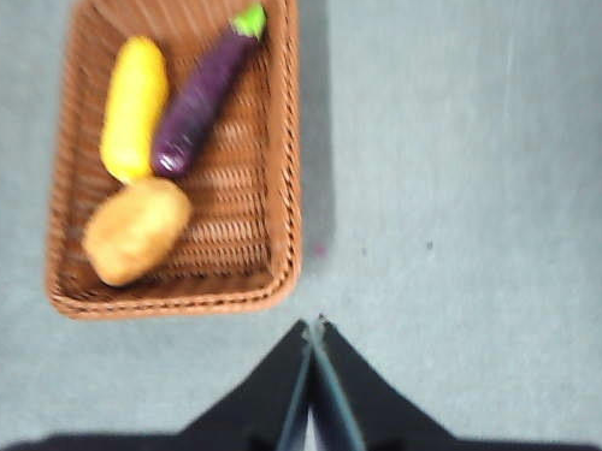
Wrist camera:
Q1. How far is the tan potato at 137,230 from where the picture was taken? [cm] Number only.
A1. 40.0

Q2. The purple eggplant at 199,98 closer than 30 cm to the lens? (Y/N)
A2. N

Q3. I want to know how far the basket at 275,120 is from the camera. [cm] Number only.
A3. 43.6

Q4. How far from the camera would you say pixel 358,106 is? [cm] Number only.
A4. 47.1

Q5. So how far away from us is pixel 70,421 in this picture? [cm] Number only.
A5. 44.8

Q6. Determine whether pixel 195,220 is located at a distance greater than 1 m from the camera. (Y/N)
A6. N

